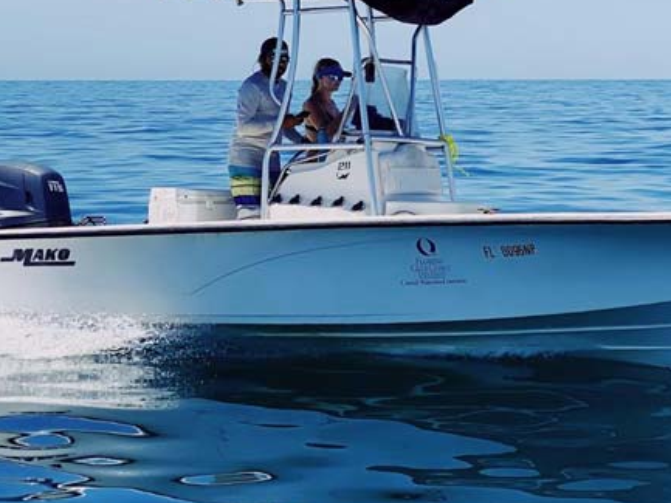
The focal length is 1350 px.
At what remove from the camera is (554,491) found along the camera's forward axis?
6.35 metres

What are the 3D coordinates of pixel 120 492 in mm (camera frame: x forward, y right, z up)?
(6363, -1006, -1129)

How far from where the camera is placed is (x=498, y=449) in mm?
7081

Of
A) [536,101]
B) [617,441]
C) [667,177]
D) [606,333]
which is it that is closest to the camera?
[617,441]

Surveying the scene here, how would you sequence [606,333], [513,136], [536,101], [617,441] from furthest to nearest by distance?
[536,101] → [513,136] → [606,333] → [617,441]

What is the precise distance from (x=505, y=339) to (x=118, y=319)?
8.74ft

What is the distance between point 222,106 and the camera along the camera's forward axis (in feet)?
159

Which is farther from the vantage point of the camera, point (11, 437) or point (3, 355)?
point (3, 355)

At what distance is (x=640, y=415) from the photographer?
7805mm

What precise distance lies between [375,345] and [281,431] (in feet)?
5.26

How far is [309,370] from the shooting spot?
894 cm

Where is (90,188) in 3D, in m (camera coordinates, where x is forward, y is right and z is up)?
(18.03, -3.26, 0.85)

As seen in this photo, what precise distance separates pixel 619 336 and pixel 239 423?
2.55 meters

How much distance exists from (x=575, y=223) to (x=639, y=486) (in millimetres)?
1992

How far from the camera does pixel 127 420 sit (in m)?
7.75

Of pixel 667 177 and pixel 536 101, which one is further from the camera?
pixel 536 101

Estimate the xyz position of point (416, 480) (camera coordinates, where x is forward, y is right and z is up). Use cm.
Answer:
(653, 39, -111)

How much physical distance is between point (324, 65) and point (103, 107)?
38099 millimetres

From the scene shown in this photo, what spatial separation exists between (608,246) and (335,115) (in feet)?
7.20

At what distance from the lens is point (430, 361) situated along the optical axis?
8.95 metres

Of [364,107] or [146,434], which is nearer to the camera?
[146,434]

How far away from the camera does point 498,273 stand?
27.3 feet

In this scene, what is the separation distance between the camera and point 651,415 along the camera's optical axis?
25.6 ft
